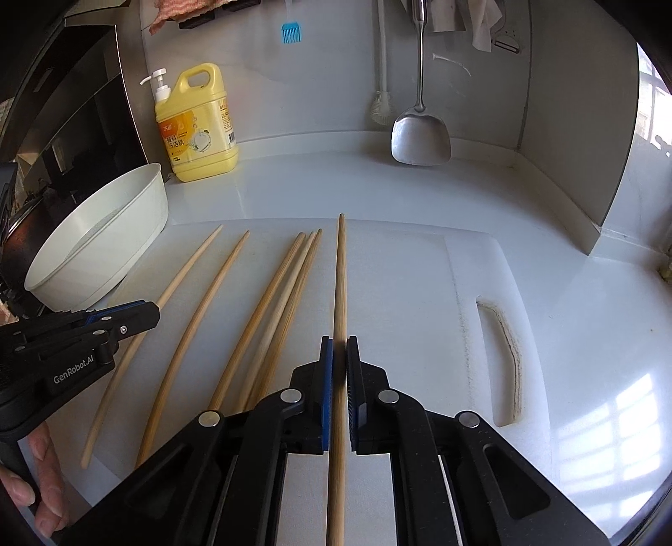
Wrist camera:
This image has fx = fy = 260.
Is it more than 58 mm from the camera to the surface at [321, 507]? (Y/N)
Y
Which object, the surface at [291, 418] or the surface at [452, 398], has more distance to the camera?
the surface at [452, 398]
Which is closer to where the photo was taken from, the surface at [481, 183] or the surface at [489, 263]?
the surface at [489, 263]
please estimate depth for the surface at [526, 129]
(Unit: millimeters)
327 mm
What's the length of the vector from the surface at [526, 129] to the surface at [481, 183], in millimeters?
202 mm
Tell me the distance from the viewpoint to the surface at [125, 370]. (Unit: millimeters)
145 mm
